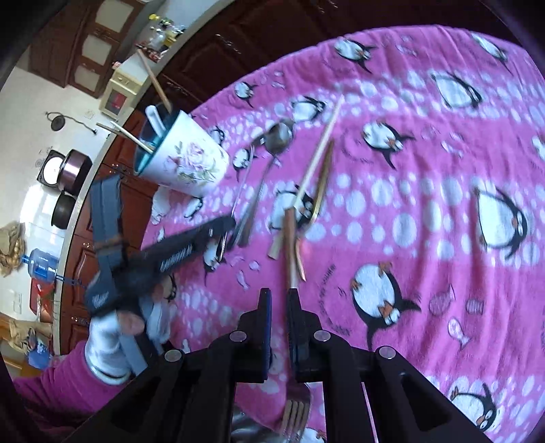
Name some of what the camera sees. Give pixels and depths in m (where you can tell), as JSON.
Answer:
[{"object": "blue water bottle", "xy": [40, 268]}, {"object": "wooden-handled fork", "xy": [293, 402], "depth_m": 0.130}]

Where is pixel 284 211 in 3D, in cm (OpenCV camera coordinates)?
(0.9, -3.0, 20.2)

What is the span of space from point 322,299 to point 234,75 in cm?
102.5

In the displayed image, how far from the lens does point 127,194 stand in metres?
0.970

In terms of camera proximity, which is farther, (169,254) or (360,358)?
(169,254)

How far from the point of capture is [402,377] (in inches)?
2.10

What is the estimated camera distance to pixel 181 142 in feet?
0.753

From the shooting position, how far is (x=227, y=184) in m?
0.281

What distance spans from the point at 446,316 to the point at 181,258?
19.0 cm

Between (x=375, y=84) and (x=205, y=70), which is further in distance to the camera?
(x=205, y=70)

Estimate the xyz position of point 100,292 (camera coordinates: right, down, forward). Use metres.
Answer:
(-0.131, 0.038, 0.114)

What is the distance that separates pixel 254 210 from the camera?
22.9 centimetres

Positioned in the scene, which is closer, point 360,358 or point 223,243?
point 360,358

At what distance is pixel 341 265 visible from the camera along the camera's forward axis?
15.0cm

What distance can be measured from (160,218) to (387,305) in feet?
1.386

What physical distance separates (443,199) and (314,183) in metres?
0.117

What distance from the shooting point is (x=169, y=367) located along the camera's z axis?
0.195 feet

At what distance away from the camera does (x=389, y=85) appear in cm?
15.8
